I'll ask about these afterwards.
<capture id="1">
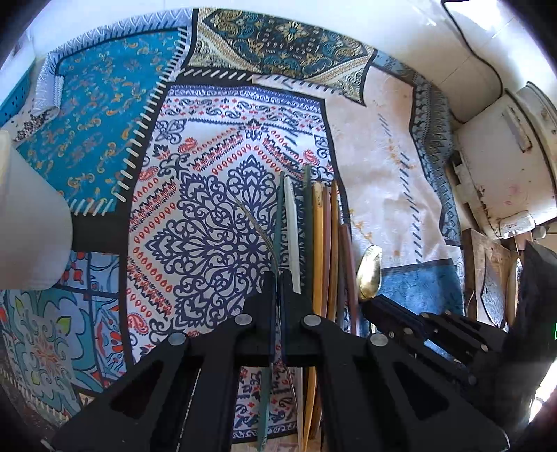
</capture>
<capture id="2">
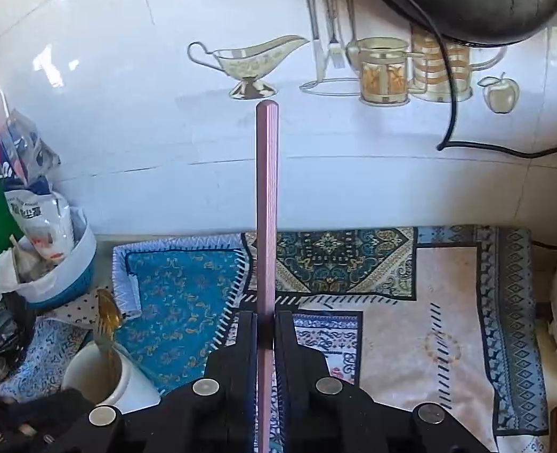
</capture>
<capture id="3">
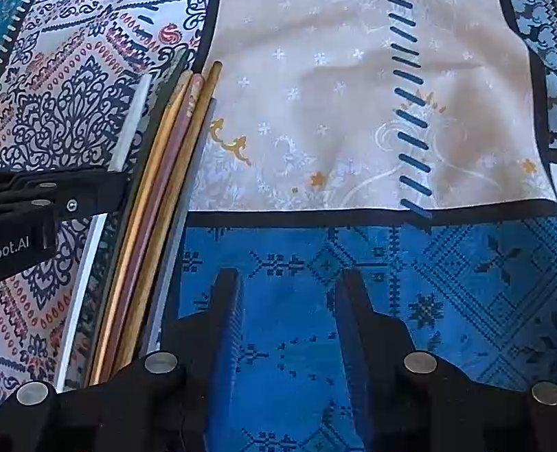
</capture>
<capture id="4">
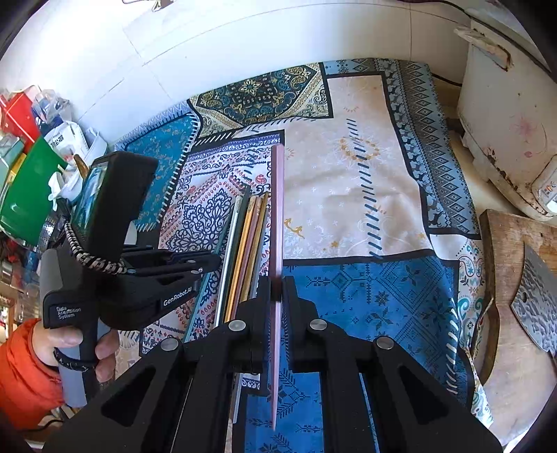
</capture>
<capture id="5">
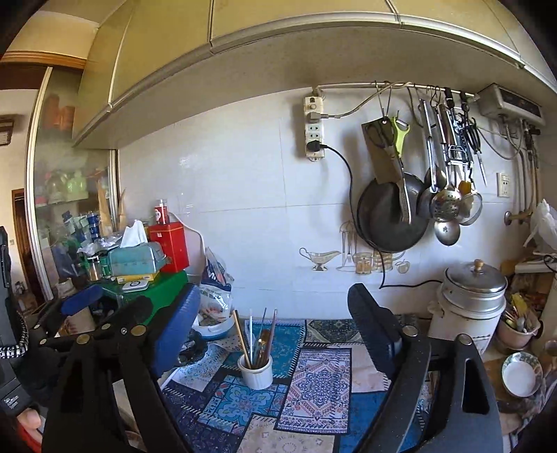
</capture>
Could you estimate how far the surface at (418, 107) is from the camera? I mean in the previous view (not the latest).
Roughly 21.0 centimeters from the viewpoint.
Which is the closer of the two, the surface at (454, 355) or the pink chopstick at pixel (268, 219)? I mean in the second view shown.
The pink chopstick at pixel (268, 219) is closer to the camera.
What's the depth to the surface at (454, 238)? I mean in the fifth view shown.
Estimated at 45.5 centimeters.
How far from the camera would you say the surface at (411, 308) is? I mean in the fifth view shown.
Maybe 60.4 centimeters.
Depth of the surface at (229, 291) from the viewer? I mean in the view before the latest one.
Looks like 20.9 centimeters.
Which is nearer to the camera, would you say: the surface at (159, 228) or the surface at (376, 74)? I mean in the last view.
That would be the surface at (376, 74).
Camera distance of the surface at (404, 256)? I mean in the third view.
I'd estimate 16.3 centimeters.
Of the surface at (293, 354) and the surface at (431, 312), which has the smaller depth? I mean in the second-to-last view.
The surface at (293, 354), it seems.
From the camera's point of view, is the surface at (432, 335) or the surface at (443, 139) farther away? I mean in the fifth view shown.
The surface at (432, 335) is the more distant one.
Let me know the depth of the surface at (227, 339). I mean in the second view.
40.2 centimeters.
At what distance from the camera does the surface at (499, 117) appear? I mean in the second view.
29.7 centimeters.
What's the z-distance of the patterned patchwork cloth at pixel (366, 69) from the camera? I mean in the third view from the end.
It's roughly 18.4 centimeters from the lens.
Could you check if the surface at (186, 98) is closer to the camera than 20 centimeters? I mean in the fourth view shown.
No
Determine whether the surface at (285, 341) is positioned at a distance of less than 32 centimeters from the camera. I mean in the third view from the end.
Yes
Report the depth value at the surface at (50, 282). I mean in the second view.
The depth is 40.1 centimeters.
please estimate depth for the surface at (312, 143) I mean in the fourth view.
26.5 centimeters or so.
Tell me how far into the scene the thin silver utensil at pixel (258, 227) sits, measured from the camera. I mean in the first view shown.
Maybe 14.9 centimeters.
